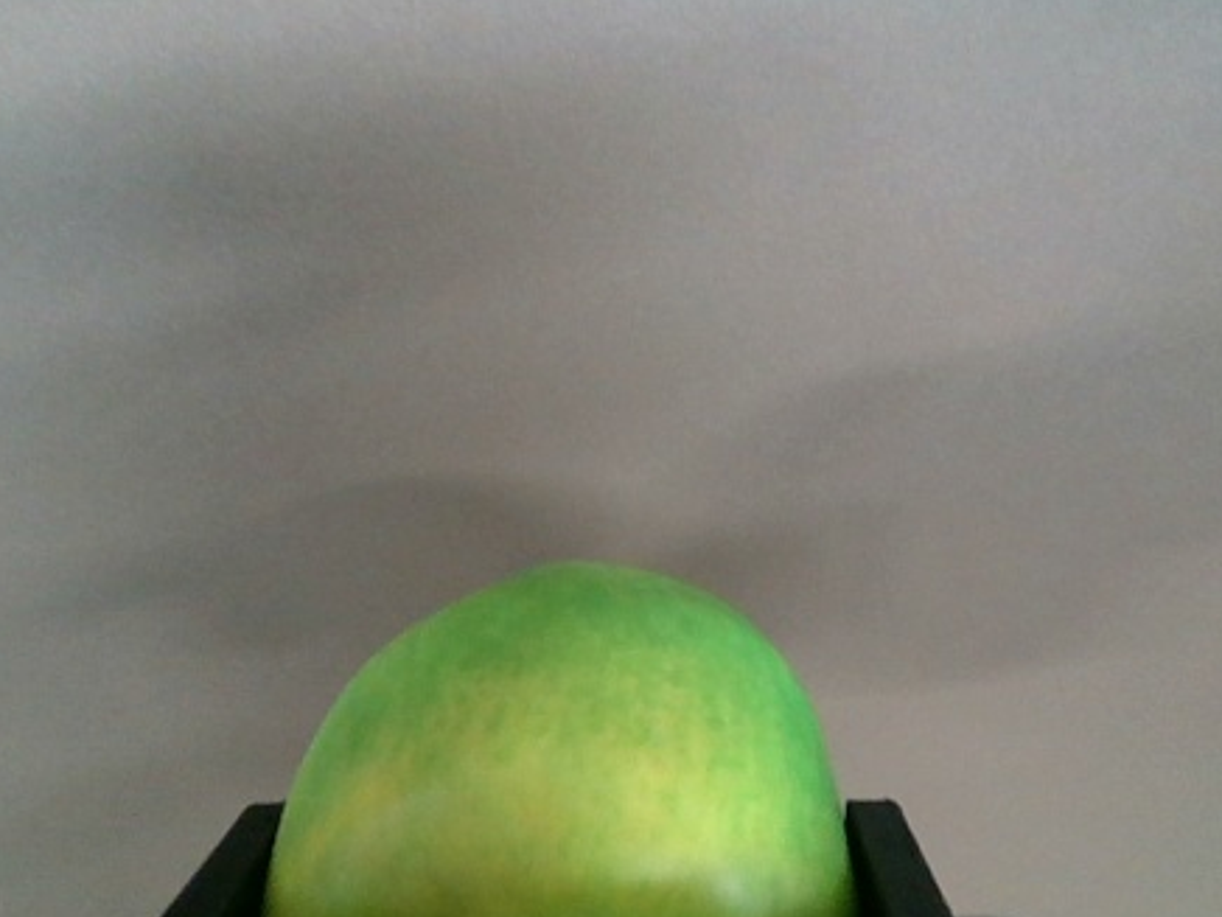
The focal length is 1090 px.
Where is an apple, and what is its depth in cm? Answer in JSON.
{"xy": [561, 876], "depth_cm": 11.9}
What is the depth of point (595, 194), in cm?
20.3
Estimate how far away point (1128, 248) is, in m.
0.212
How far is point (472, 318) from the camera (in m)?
0.212
